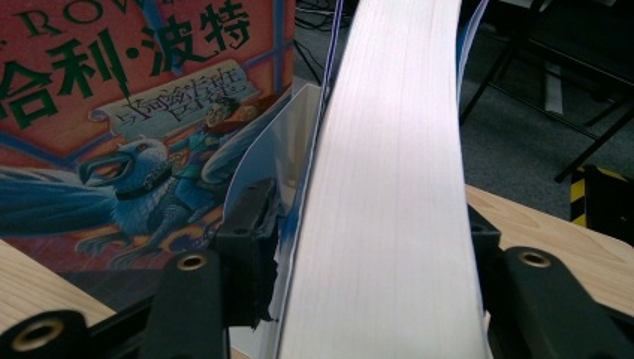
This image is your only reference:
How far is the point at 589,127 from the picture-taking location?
1405mm

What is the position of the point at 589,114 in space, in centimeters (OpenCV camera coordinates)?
(124.2, -29.6, 146.6)

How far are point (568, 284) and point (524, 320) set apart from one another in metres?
0.012

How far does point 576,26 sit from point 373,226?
1.449 m

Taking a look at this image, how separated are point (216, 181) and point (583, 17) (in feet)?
4.845

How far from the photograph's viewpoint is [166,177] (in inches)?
7.58

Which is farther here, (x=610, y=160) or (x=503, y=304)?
(x=610, y=160)

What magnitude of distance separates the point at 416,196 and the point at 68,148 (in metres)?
0.149

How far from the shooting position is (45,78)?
0.121 metres

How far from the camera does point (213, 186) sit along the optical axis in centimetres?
22.8

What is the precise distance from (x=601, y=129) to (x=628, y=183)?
291 millimetres

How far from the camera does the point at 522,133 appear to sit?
1.384 m

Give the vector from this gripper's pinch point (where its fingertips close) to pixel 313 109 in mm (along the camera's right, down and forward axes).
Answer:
(-11, -54, 111)

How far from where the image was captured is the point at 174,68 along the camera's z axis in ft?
0.500

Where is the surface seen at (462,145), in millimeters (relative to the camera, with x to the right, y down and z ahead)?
(593, -137, 1314)

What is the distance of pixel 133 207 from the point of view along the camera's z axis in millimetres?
187

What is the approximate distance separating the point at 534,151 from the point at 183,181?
1497 mm

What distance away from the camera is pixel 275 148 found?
206 millimetres

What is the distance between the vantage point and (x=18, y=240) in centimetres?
14.7

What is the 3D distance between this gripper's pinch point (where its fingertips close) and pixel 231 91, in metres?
0.107

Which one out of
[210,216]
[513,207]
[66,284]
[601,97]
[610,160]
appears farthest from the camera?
[601,97]

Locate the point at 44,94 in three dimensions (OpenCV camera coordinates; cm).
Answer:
(-10.4, -3.2, 12.3)

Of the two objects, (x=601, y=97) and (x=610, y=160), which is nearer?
(x=610, y=160)

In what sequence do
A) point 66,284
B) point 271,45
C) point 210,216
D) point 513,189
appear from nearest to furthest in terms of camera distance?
point 271,45 < point 210,216 < point 66,284 < point 513,189

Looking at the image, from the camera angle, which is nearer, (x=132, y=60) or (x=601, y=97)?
(x=132, y=60)

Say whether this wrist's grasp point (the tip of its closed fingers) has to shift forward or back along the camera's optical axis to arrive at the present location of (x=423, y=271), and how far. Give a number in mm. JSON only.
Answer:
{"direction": "back", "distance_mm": 48}

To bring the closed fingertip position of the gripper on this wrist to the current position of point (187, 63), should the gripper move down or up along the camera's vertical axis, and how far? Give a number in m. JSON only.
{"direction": "up", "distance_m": 0.062}
